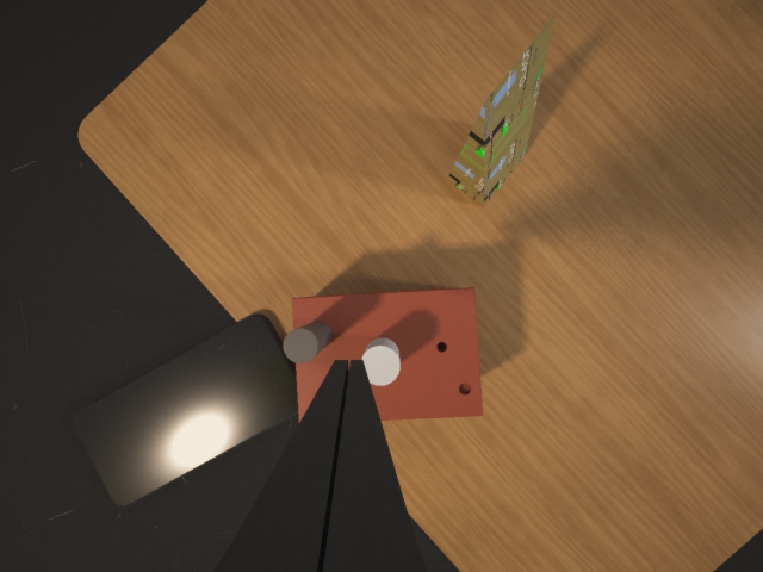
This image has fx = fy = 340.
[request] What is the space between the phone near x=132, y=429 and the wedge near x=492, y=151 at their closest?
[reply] 0.16 m
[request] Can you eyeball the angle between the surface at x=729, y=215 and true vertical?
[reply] 90°
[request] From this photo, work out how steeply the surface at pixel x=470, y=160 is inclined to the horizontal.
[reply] 90°
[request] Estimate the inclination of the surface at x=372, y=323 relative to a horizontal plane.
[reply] 0°
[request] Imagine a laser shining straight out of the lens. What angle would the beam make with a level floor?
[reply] 88°
